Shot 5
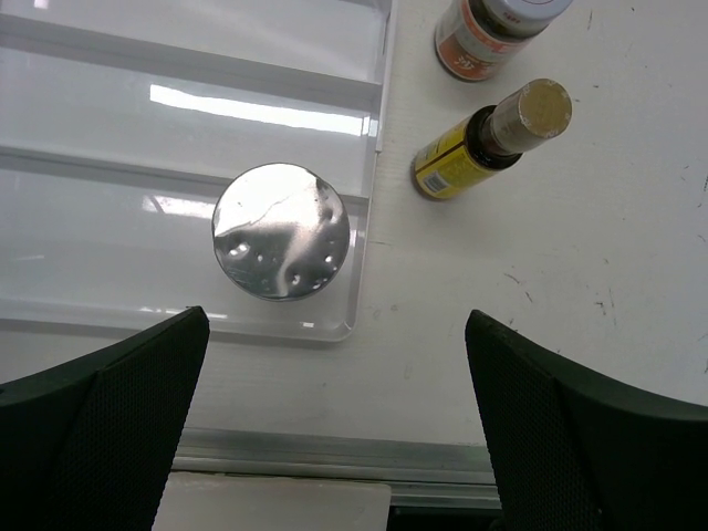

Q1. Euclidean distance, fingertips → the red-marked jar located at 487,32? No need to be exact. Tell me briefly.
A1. Roughly 24 cm.

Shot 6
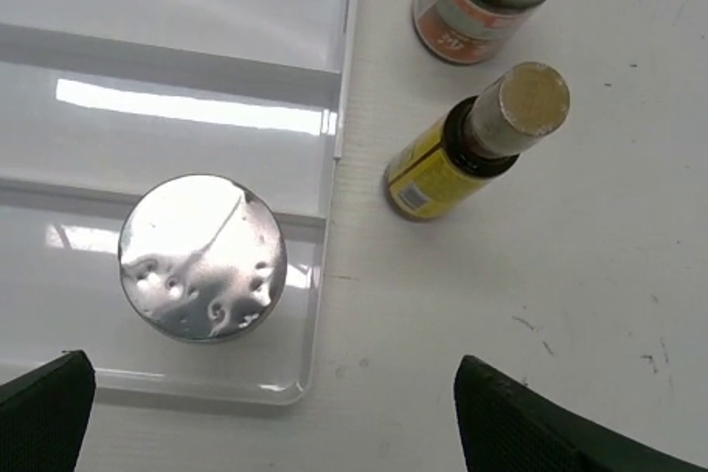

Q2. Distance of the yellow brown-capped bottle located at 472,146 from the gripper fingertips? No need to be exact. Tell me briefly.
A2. roughly 15 cm

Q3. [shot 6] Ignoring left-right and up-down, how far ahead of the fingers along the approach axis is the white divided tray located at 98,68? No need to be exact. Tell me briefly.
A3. Close to 24 cm.

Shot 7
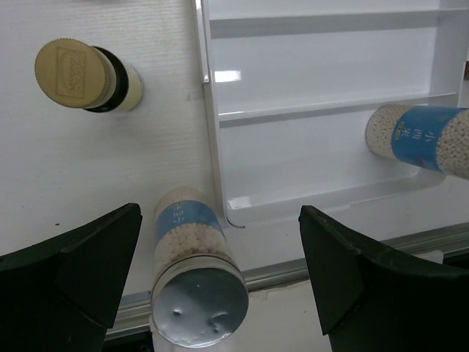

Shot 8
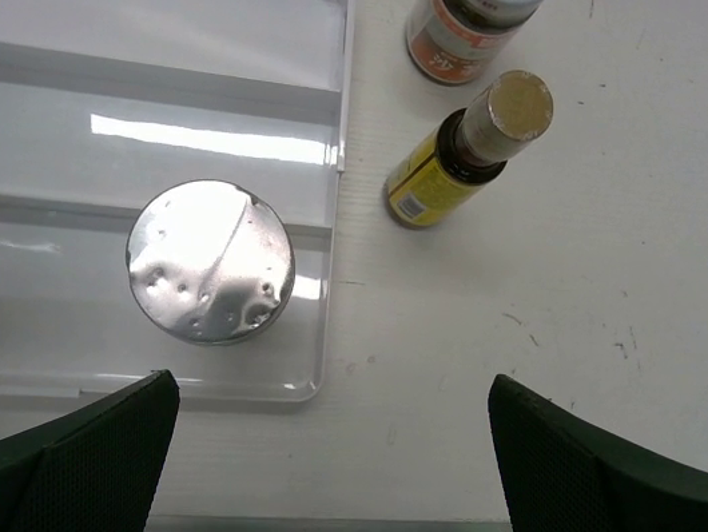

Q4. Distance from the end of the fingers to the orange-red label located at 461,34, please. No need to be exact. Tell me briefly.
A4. Close to 24 cm.

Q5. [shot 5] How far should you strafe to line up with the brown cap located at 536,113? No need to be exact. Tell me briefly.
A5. 9 cm right.

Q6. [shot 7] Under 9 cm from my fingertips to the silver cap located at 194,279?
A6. yes

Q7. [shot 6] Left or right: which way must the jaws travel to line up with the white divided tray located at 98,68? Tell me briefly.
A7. Easy: left.

